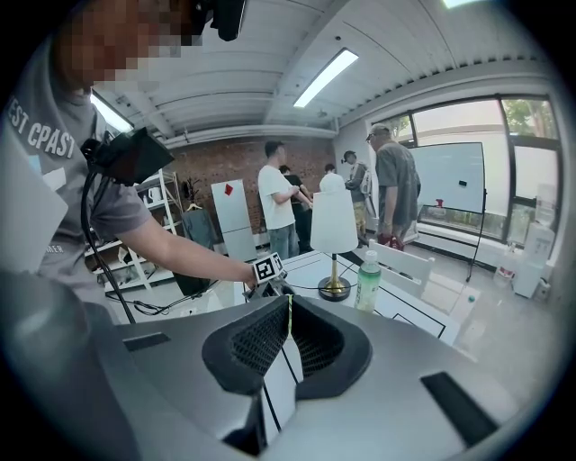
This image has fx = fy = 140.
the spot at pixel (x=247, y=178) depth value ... 2.77 meters
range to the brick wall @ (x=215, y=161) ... 2.43 meters
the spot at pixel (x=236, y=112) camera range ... 2.02 meters
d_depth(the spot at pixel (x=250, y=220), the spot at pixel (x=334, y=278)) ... 2.48 meters
